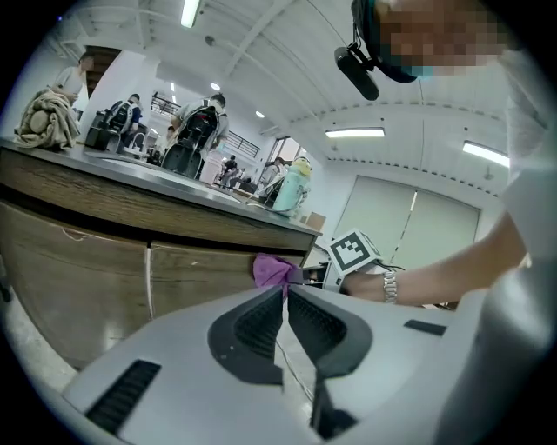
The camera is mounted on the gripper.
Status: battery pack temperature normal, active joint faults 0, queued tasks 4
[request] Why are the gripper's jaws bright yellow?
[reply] They aren't yellow; the gripper's jaws are black.
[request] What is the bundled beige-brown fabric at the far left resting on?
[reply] It is resting on top of the long counter.
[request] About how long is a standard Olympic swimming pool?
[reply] An Olympic swimming pool is 50 metres long.
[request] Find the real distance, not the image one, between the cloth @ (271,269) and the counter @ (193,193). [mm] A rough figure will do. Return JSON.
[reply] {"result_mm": 209}
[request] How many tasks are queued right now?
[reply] 4 tasks
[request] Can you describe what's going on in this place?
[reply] This is a wide, fisheye view of a bright indoor room with a white ceiling and strip lights, seen from just behind a pair of black gripper jaws. A long wooden counter runs along the left, with several people and bags beyond it. On the right, someone wearing a headset and a wristwatch is close to the camera, near a block with a black and white square marker.
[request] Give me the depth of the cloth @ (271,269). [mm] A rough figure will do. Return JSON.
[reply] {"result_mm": 275}
